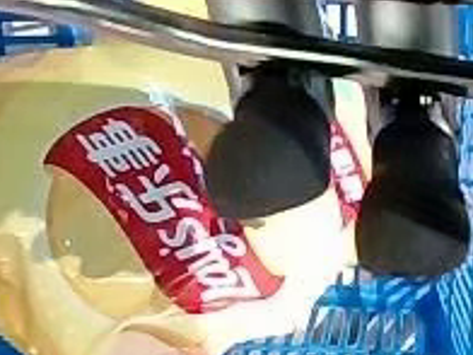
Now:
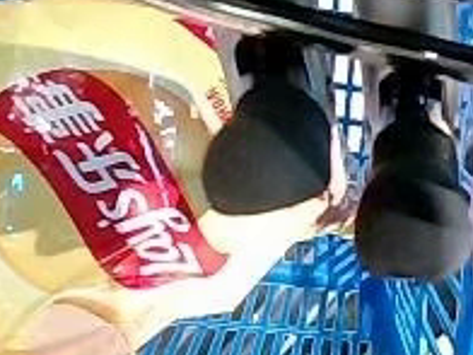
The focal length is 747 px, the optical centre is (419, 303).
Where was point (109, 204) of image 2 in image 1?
moved
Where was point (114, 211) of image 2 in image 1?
moved
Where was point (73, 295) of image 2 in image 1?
moved
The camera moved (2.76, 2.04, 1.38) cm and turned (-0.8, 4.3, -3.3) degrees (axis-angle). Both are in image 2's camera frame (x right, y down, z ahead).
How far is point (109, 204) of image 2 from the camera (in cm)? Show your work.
In image 1: it moved, so can't triangulate
Depth by eye ~ 19.7 cm
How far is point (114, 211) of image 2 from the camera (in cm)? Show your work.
In image 1: it moved, so can't triangulate
Depth by eye ~ 19.8 cm
